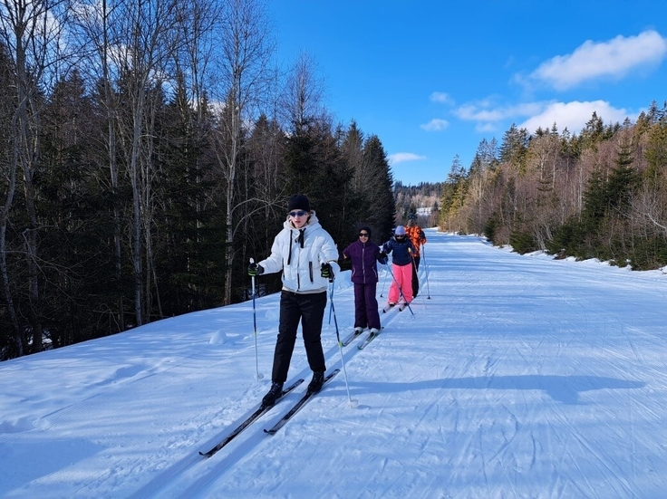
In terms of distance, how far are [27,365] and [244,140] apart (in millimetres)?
12950

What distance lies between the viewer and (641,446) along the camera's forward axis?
2.83 meters

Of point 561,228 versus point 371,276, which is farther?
point 561,228

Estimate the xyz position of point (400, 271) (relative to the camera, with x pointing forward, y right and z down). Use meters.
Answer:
(8.11, 1.49, 0.48)

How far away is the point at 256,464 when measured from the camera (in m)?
2.56

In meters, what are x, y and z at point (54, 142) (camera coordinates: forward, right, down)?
(10.70, -8.19, -3.14)

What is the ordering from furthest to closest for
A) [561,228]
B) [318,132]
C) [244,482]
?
[561,228], [318,132], [244,482]

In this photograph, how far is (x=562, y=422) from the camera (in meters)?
3.15

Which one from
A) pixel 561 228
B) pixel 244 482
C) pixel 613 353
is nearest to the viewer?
pixel 244 482

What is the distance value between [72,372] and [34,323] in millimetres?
5239

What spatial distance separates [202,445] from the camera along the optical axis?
2.78 m

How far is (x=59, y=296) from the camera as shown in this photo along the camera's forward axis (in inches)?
355

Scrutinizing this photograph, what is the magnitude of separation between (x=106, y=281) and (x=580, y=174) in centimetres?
4104

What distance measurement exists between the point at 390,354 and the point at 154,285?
35.0 ft

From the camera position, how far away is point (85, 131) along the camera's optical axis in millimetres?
11945

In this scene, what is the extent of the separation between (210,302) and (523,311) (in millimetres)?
11228

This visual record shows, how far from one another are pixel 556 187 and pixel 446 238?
19.8 metres

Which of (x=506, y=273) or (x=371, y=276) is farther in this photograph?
(x=506, y=273)

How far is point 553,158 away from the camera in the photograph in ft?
158

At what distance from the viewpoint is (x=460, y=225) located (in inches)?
3088

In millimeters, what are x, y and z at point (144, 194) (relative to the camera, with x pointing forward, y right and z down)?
(12156, -6315, -1848)

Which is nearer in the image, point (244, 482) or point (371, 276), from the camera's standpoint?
point (244, 482)

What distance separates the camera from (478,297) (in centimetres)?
970
